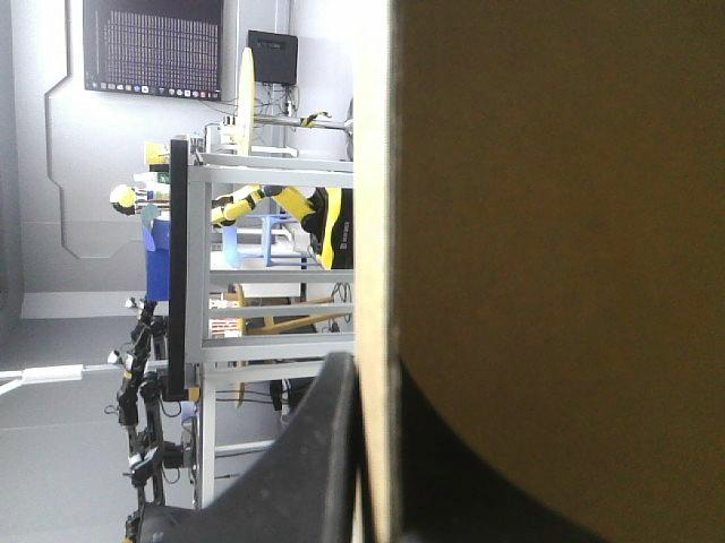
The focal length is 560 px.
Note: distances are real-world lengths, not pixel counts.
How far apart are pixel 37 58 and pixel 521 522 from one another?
5.254 m

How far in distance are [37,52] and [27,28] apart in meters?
0.181

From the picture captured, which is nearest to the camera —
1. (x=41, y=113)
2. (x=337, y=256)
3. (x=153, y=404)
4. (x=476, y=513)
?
(x=476, y=513)

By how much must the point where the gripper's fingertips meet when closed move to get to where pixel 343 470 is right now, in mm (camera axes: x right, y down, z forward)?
(-4, 0, -43)

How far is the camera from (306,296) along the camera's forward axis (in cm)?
424.2

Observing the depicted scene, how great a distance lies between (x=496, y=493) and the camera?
0.220 ft

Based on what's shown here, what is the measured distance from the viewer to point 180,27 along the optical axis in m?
4.649

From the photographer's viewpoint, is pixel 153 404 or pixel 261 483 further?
pixel 153 404

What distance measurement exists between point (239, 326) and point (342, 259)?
765mm

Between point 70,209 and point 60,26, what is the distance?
4.787 ft

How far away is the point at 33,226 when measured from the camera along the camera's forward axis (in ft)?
15.512

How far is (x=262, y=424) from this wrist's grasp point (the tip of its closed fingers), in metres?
3.544

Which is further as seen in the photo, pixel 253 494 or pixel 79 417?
pixel 79 417

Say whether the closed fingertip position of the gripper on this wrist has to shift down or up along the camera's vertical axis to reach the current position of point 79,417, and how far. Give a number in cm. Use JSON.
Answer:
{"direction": "down", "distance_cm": 112.0}

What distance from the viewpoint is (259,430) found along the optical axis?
3395 mm

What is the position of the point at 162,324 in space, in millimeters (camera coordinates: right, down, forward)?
(-730, 302, 2100)

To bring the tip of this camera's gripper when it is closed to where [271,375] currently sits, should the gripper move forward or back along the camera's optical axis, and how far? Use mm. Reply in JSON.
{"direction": "forward", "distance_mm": 1874}

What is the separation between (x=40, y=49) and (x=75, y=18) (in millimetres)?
362

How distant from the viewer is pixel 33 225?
472.8 centimetres

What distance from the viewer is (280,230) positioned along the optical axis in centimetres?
480.8

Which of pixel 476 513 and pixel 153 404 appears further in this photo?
pixel 153 404

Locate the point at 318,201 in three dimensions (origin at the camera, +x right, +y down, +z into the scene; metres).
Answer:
(-0.244, -0.259, 3.479)

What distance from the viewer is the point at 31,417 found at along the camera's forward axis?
367.6cm

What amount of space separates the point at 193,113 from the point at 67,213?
1348mm

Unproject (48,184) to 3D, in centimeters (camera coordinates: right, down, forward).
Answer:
(-256.3, -48.5, 468.1)

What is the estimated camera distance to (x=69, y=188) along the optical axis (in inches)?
186.01

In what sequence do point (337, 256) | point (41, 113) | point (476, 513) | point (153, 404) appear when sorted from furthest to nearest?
point (41, 113) → point (337, 256) → point (153, 404) → point (476, 513)
